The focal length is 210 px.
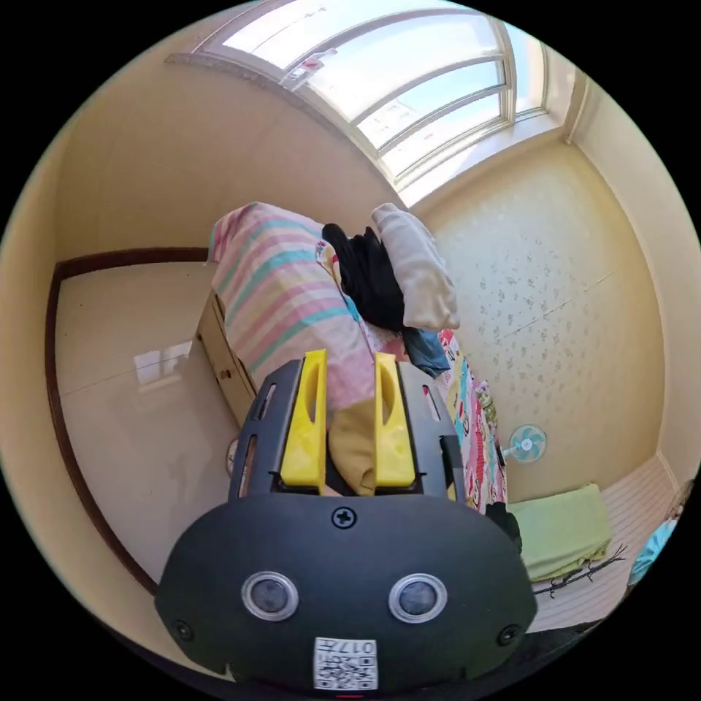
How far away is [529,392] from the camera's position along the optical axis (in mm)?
1787

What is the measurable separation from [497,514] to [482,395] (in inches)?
49.08

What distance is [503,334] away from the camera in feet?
6.044

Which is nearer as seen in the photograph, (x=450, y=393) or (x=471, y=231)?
(x=450, y=393)

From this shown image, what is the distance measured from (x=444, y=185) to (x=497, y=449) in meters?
2.763

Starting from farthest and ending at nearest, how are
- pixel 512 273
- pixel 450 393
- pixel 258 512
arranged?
pixel 512 273, pixel 450 393, pixel 258 512

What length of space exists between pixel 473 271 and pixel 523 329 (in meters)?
0.815

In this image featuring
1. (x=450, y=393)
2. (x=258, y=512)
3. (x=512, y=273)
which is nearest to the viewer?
(x=258, y=512)

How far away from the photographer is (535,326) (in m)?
1.627

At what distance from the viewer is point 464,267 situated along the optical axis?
1.891 m

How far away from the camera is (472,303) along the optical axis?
6.371 feet

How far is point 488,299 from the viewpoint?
1846mm

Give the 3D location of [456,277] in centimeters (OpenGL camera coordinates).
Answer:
(108.6, 85.1, -195.3)

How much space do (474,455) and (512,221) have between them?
2.228m

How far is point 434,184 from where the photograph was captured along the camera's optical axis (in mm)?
1460

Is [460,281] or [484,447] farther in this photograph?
[460,281]

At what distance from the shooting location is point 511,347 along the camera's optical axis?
1820mm

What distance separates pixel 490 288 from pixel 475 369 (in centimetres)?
90.3

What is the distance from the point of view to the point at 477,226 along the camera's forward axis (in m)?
1.673

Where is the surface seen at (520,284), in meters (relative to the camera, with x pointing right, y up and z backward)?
(1.696, 0.747, -1.620)

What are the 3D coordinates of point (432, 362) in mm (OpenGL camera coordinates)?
(400, -25, -1009)

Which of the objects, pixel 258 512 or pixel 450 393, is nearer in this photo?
pixel 258 512

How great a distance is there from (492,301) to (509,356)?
0.621 metres
